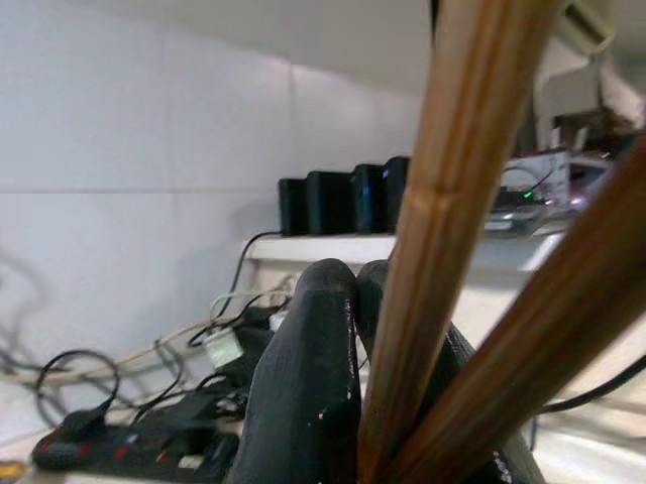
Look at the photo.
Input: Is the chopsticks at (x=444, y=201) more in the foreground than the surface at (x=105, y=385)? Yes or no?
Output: Yes
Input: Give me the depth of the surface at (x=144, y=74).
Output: 0.688 m
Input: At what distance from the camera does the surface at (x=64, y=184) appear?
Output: 0.605 m
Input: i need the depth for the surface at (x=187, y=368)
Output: 0.688 m
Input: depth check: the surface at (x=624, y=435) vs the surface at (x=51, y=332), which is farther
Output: The surface at (x=51, y=332)
